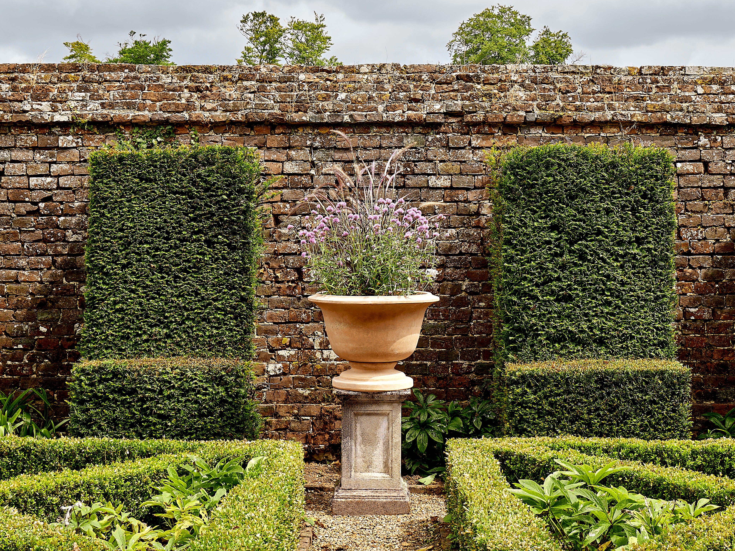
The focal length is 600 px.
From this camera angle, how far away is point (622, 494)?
2.79 meters

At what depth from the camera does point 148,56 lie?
1850 centimetres

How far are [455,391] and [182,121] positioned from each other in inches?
134

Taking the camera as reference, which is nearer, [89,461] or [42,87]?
[89,461]

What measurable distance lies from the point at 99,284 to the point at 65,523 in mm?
2366

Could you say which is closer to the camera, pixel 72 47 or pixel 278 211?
pixel 278 211

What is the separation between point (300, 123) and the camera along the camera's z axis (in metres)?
5.34

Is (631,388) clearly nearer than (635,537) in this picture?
No

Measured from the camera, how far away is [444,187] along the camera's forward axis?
5378 millimetres

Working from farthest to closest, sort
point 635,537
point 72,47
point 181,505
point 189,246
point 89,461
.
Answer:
point 72,47, point 189,246, point 89,461, point 181,505, point 635,537

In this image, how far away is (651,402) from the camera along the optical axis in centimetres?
430

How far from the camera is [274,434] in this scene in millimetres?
5339

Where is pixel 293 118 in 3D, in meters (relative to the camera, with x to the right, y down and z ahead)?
(-0.65, -1.39, 5.34)

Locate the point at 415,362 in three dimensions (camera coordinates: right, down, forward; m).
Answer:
(0.43, 0.77, 5.35)

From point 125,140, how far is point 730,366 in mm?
5767

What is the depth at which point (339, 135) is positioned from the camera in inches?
213

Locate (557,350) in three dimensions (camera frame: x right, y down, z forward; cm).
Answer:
(149, 59, 469)

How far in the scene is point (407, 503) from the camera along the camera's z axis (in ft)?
13.0

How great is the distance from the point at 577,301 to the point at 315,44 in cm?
1739

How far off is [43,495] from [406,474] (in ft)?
8.72

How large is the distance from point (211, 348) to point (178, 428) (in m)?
0.67

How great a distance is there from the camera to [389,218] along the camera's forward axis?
4.19m

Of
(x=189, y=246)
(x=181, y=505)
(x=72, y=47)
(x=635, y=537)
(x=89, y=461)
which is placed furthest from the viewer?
(x=72, y=47)
